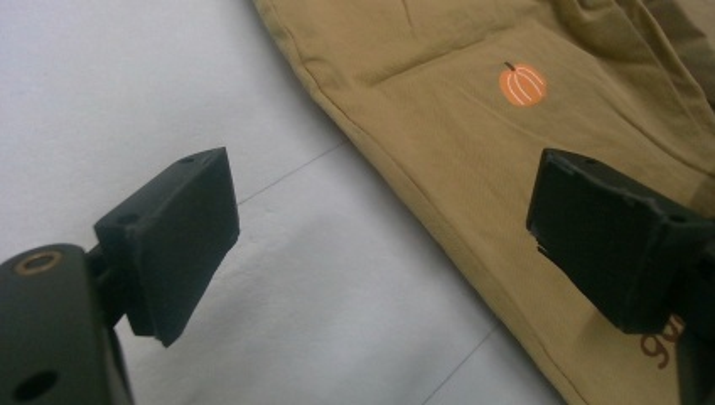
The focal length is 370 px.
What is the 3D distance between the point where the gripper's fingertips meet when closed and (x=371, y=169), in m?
0.046

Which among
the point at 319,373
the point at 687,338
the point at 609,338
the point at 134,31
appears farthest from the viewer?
the point at 134,31

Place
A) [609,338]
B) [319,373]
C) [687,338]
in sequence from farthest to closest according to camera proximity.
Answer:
[609,338]
[319,373]
[687,338]

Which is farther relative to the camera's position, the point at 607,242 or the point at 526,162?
the point at 526,162

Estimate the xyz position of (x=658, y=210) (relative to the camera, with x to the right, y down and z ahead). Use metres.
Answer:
(0.054, 0.001, 0.065)

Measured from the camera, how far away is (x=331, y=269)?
0.433 ft

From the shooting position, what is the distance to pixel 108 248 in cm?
6.4

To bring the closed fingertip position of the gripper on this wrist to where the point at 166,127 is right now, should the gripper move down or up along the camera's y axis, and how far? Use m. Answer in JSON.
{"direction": "up", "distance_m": 0.025}

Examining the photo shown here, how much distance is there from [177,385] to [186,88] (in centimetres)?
11.4

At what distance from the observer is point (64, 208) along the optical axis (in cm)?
12.5

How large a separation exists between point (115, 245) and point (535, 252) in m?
0.142

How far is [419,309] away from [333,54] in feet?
0.379

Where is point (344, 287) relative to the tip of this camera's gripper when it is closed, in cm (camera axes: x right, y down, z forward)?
(-0.9, 3.5, 2.2)

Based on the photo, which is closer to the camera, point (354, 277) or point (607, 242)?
point (607, 242)

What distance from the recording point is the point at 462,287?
0.449 feet

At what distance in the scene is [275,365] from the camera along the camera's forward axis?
0.116 metres

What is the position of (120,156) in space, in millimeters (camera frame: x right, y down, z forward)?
(-89, -18, 137)

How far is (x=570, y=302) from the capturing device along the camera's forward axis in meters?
0.141

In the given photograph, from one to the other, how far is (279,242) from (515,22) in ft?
0.573

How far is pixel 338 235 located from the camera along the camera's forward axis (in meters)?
0.138

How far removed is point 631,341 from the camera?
0.138 meters

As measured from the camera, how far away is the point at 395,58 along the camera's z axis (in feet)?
0.583

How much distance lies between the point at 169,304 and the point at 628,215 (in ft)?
0.297

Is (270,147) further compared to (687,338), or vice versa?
(270,147)

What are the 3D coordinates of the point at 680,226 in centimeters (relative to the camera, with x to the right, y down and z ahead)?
(5.6, 0.4, 6.3)

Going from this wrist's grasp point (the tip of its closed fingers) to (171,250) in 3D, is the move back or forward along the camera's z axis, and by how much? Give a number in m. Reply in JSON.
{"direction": "back", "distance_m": 0.037}

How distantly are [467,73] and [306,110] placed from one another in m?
0.084
